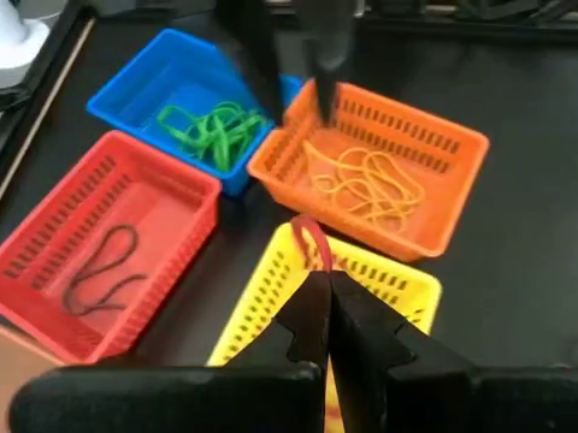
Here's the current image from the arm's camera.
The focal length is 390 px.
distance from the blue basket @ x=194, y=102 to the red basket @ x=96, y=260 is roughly seven inches
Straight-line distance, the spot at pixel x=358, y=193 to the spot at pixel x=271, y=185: three inches.
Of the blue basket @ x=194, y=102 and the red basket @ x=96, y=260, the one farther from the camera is the blue basket.
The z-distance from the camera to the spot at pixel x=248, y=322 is ten inches.
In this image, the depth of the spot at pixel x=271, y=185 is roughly twelve inches.
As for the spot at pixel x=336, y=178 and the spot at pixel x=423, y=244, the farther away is the spot at pixel x=336, y=178.
